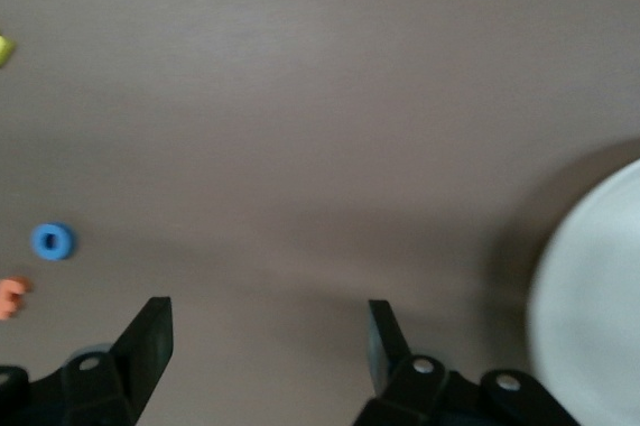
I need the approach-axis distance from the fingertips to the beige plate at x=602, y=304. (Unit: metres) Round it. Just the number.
0.07
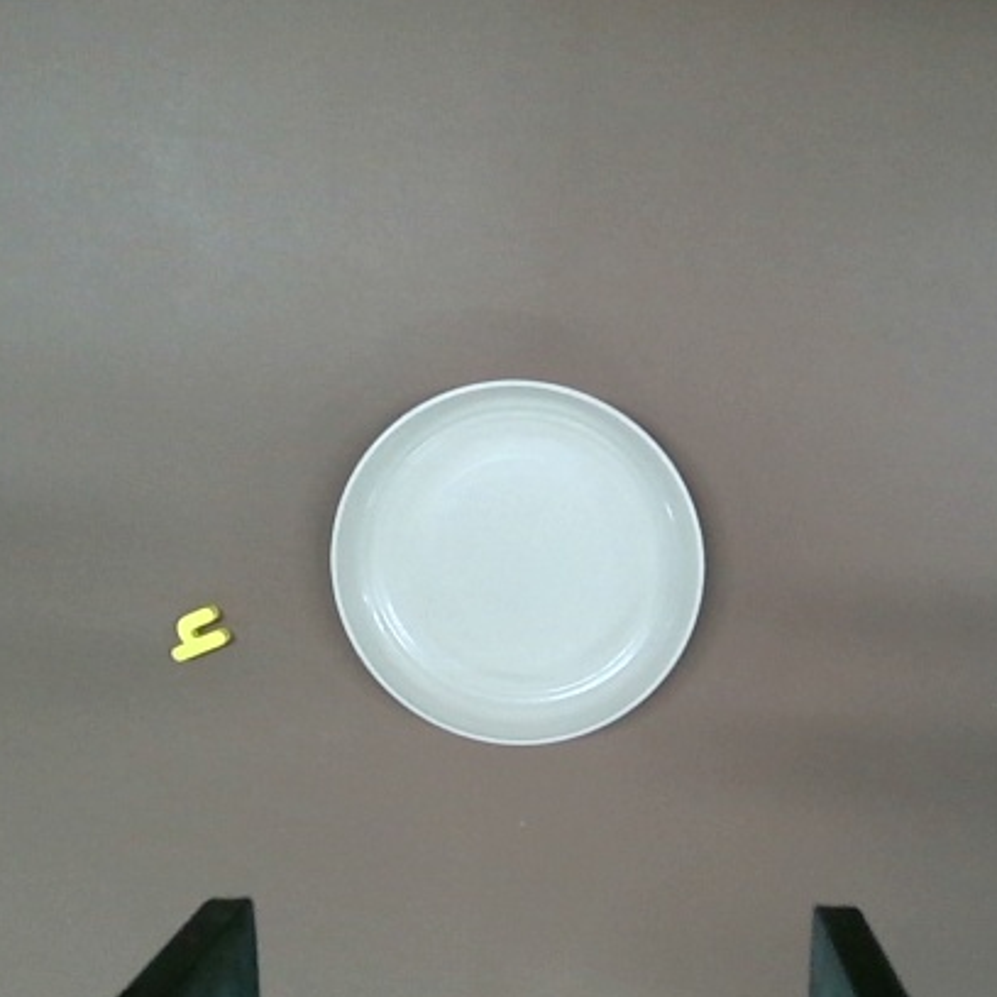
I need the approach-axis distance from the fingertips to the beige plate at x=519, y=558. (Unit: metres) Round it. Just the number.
0.36
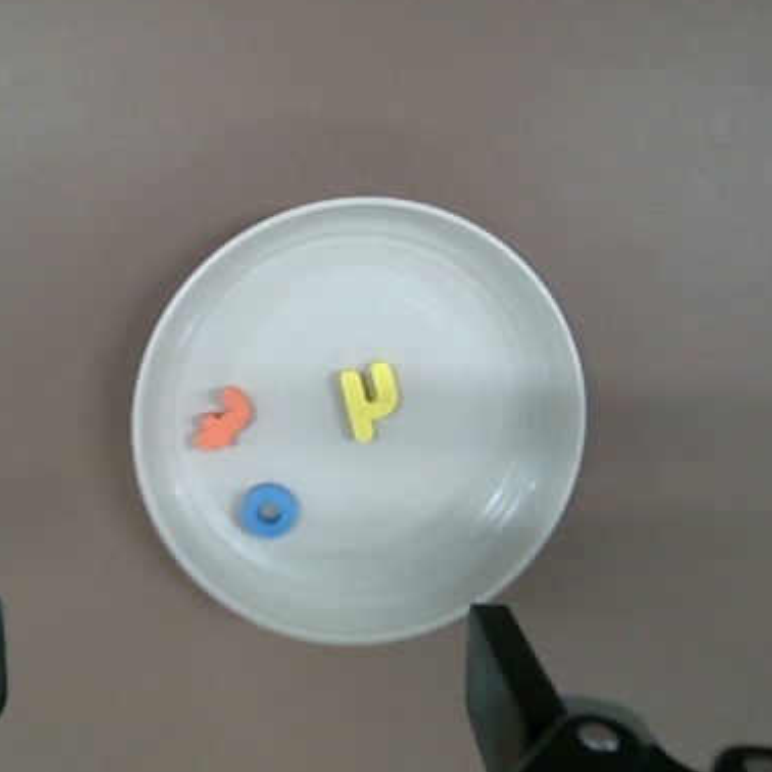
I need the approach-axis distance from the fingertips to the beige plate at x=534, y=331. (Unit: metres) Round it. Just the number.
0.19
